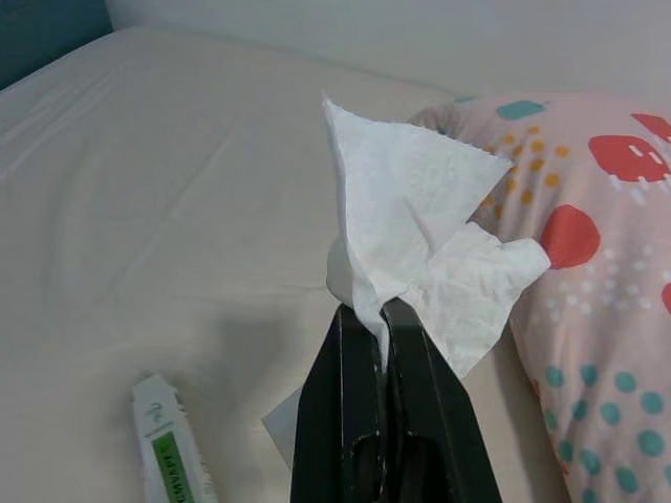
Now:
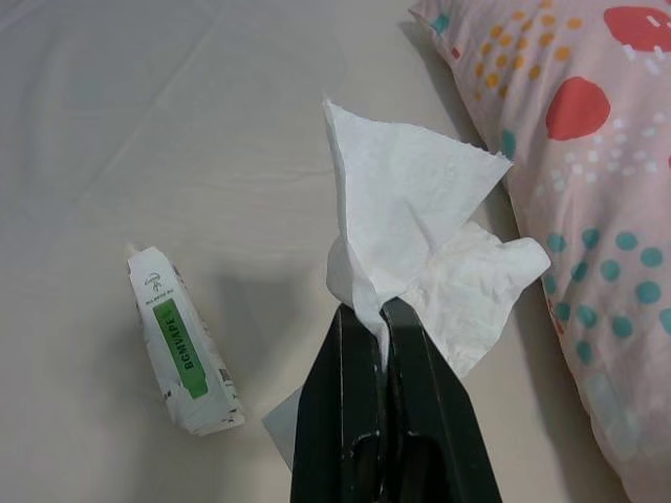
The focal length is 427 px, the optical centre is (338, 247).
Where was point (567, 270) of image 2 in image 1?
[567, 408]
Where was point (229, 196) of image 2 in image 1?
[234, 312]
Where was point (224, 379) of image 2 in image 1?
out of view
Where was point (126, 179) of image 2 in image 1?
[137, 293]
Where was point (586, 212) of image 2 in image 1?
[583, 346]
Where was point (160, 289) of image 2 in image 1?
[161, 421]
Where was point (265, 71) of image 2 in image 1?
[274, 181]
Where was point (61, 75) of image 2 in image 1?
[87, 187]
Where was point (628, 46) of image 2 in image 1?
[614, 176]
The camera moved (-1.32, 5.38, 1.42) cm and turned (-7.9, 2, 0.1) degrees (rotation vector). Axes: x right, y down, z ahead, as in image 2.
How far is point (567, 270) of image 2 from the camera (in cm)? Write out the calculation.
In image 1: (567, 408)
Lens distortion: small
Without the rotation = (567, 408) rotated by (7.9, -2, -0.1) degrees = (540, 341)
Shift in y = 341 - 270 = 71 px
Pixels from centre = 341 - 247 = 94 px
Depth = (focal length · move down - pixels from centre · move ahead) / shift = (427 · 5.38 - 94 · 1.42) / 71 = (2297.26 - 133.48) / 71 = 2163.78 / 71 = 30.5 cm
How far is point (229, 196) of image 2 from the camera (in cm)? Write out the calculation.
In image 1: (234, 312)
Lens distortion: small
Without the rotation = (234, 312) rotated by (7.9, -2, -0.1) degrees = (219, 253)
Shift in y = 253 - 196 = 57 px
Pixels from centre = 253 - 247 = 6 px
Depth = (focal length · move down - pixels from centre · move ahead) / shift = (427 · 5.38 - 6 · 1.42) / 57 = (2297.26 - 8.52) / 57 = 2288.74 / 57 = 40.2 cm
